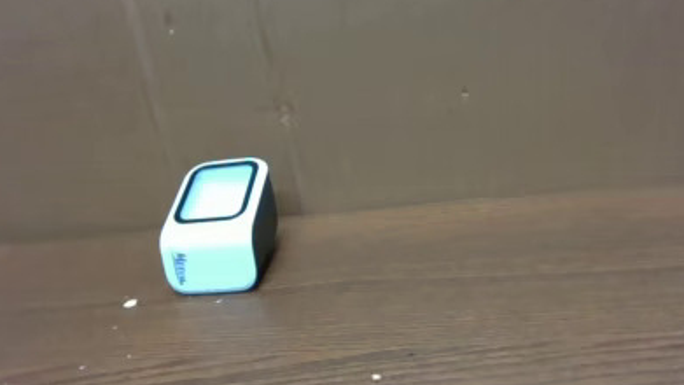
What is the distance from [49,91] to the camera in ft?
2.174

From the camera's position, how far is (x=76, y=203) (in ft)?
2.346

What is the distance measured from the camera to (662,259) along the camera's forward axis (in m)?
0.451

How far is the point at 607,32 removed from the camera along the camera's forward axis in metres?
0.539

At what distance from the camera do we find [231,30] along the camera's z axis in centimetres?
60.0

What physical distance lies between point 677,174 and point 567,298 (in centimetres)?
24.9

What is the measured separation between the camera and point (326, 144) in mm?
628

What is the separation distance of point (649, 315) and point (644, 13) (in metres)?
0.295

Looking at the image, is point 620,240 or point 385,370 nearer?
point 385,370

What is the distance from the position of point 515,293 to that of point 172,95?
42.2 cm

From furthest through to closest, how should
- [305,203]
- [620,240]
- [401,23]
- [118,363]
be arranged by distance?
[305,203] > [401,23] > [620,240] > [118,363]

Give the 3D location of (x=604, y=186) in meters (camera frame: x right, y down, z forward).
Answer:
(0.276, -0.006, 0.592)

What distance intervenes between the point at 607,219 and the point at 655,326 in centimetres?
16.9

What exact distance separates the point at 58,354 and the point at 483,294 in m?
0.357

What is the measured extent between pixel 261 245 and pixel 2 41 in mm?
393

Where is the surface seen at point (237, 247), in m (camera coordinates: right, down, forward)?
(-0.092, 0.049, 0.502)

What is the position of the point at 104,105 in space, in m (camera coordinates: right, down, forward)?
(-0.270, -0.098, 0.657)

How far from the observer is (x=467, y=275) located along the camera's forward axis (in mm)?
478

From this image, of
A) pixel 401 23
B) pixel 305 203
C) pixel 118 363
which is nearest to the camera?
pixel 118 363

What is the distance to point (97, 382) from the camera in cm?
42.5

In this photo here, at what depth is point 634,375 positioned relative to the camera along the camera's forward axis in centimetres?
33.8

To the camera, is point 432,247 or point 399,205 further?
point 399,205

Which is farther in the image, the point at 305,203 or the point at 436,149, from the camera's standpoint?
the point at 305,203
